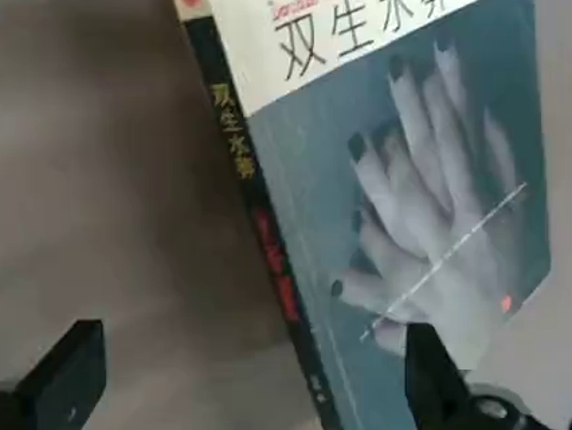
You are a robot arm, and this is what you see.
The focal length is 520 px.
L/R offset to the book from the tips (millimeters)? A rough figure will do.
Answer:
right: 30
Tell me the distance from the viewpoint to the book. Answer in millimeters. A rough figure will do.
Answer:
166
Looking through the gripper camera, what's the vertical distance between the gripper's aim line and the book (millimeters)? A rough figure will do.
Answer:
up: 94
